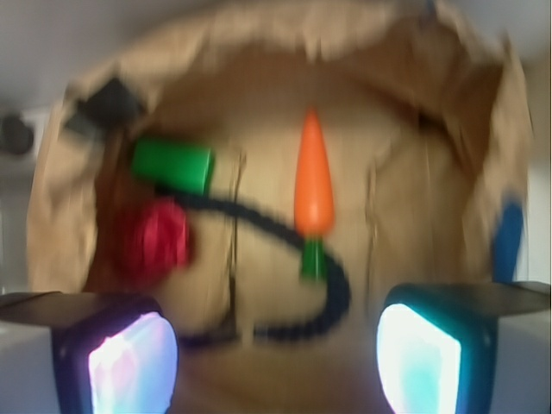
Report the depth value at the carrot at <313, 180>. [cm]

20.0 cm.

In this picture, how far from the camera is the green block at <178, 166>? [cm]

21.3 cm.

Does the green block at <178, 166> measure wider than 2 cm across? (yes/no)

Yes.

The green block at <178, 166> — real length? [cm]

6.1 cm.

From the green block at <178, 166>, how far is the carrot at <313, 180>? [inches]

3.9 in.

